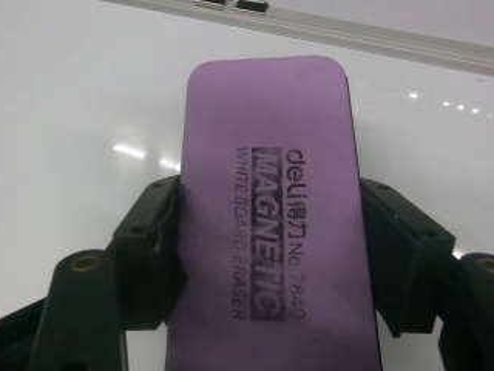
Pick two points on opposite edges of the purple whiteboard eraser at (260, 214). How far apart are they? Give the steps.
Real size ≈ 4.4 cm
Edges: (181, 214), (360, 214)
Apparent size = 360 - 181 = 179 px
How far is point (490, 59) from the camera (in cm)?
16.5
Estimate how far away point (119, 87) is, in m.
0.18
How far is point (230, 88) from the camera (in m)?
0.09
